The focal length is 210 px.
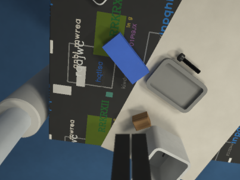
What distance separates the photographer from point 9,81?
118.9cm

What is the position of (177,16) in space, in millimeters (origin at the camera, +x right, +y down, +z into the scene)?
(99, -125, 364)

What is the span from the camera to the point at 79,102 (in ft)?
1.432

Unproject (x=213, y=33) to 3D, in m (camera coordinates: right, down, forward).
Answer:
(0.164, -0.099, 0.372)

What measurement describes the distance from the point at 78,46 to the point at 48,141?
1.079 meters

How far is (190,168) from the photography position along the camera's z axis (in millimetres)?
490

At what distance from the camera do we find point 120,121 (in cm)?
44.9

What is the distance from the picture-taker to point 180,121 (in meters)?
0.442

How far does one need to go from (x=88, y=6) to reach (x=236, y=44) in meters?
0.268

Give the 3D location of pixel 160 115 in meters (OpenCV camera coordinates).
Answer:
(0.084, 0.052, 0.439)

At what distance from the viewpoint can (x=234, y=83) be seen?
1.331 feet

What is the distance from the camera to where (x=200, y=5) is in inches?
14.00

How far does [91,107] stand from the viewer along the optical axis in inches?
17.30

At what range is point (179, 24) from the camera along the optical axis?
36.9 cm
